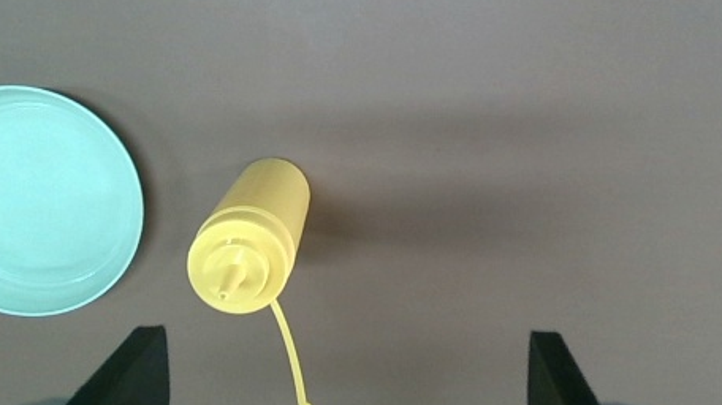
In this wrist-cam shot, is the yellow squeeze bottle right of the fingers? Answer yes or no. No.
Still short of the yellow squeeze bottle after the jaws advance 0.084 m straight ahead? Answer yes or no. Yes.
